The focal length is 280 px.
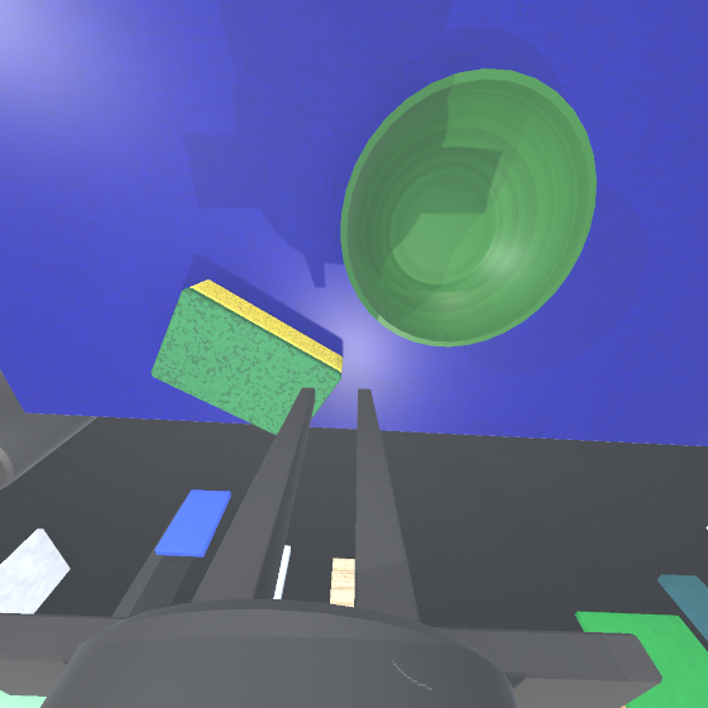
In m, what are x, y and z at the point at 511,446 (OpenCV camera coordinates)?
(0.785, 0.463, 1.397)

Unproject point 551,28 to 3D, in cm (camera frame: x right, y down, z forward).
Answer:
(9.1, -15.0, 12.9)

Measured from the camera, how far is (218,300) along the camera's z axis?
0.542 ft

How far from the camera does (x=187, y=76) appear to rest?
138mm

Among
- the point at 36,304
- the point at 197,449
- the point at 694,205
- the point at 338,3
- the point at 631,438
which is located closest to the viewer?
the point at 338,3

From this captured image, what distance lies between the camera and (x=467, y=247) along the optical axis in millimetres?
167

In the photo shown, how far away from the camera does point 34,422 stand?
0.248m

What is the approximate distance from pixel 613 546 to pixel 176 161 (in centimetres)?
267.7

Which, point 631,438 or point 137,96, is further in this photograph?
point 631,438

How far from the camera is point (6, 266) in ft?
0.586

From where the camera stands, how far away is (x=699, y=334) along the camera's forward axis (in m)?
0.194

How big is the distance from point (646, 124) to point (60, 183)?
318 millimetres

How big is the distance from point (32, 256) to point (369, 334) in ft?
0.720

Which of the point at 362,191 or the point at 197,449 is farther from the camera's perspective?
the point at 197,449

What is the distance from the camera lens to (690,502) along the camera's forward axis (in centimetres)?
155.9

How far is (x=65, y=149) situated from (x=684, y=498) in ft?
8.494

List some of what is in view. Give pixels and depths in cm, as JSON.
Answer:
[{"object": "sponge", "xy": [242, 358], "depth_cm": 17.3}, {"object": "bowl", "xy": [468, 207], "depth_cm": 15.8}]

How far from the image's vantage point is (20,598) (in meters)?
1.618
